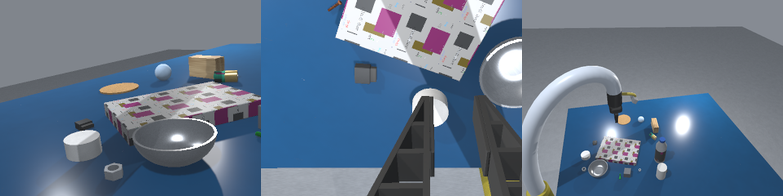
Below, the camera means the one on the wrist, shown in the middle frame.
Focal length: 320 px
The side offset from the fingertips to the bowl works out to 11 centimeters right.
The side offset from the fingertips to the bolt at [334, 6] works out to 12 centimeters left.
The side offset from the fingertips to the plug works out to 9 centimeters left.
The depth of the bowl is 41 centimeters.
